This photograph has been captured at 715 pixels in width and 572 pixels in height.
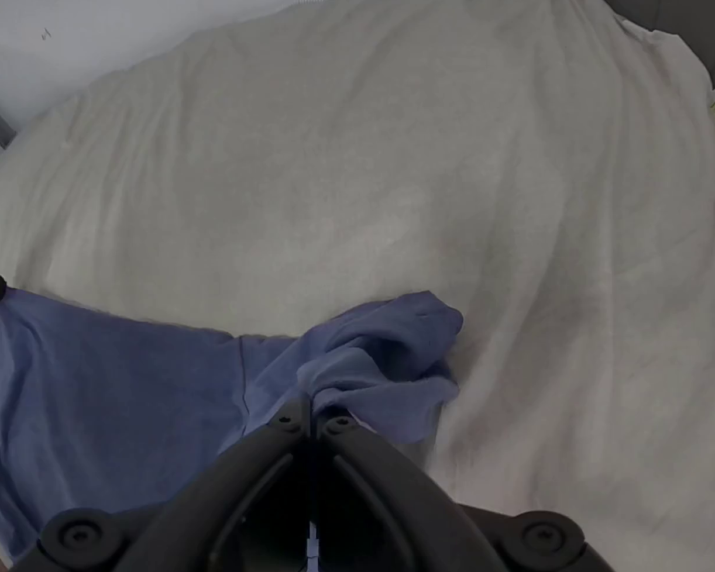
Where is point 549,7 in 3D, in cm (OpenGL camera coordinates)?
(35.8, 46.5, -37.9)

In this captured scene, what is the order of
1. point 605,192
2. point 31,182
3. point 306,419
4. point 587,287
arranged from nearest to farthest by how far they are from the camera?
point 306,419
point 587,287
point 605,192
point 31,182

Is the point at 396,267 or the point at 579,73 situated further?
the point at 579,73

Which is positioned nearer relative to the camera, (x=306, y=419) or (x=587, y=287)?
(x=306, y=419)

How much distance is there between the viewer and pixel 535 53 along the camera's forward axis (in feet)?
1.044

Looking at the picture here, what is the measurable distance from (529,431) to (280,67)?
519 millimetres

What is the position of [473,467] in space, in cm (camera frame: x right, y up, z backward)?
(7.3, -11.1, -17.9)

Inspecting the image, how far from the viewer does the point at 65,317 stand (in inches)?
10.80

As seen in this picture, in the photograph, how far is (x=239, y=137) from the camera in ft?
1.133

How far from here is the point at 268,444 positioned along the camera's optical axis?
0.079m

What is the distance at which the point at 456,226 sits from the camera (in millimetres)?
242

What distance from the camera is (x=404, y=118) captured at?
0.304m

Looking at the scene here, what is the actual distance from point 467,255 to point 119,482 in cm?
32.7

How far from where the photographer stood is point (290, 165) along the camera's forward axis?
1.001 feet

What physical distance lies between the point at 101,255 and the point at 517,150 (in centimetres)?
45.3

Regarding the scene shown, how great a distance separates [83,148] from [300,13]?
0.531m

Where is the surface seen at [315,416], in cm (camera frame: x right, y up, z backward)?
(-1.2, -4.1, -9.9)

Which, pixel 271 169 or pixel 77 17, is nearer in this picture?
pixel 271 169

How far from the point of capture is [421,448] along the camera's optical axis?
189 mm

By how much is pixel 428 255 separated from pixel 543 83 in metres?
0.260

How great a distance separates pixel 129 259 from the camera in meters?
0.296

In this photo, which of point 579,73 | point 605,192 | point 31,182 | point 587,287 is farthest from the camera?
point 31,182

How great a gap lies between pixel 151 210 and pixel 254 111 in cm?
17.9
